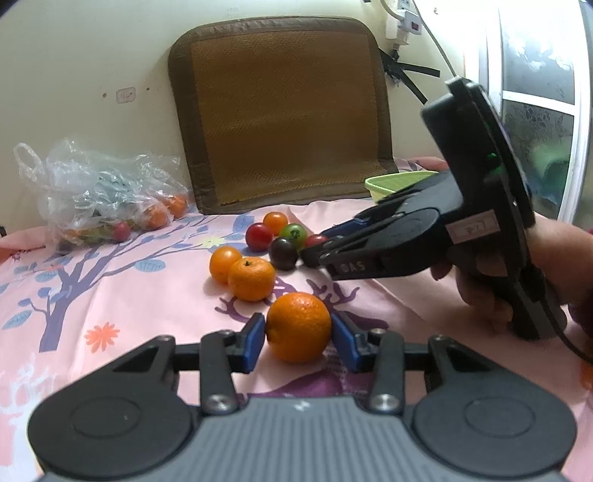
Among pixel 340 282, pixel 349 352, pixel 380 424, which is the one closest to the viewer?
pixel 380 424

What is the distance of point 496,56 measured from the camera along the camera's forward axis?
449mm

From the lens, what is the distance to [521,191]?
0.11m

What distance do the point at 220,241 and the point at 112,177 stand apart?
0.710 ft

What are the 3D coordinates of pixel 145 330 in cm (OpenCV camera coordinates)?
(-11.3, 6.5, 17.8)

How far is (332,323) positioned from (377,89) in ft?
1.61

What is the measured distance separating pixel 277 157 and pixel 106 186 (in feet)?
0.92

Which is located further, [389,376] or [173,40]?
[173,40]

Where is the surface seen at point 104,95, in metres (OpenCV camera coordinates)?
(-0.312, -0.240, 0.328)

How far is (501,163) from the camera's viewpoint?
0.10m

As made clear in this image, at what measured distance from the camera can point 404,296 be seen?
204 millimetres

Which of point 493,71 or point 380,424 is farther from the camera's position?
point 493,71

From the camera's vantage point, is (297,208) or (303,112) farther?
(303,112)

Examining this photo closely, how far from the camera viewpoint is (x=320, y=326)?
133 mm

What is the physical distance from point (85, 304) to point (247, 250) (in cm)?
17.6

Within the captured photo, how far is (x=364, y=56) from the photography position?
1.409 ft

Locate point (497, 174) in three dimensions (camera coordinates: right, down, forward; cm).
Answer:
(8.6, -3.0, 9.5)

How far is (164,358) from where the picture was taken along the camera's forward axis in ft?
0.25

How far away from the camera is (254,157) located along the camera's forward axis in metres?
0.45

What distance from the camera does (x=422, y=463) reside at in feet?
0.12

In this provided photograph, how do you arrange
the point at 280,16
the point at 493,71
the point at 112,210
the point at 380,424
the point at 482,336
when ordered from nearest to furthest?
the point at 380,424 < the point at 482,336 < the point at 112,210 < the point at 280,16 < the point at 493,71

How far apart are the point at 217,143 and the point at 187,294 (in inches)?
11.47

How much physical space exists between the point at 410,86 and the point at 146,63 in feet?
1.69
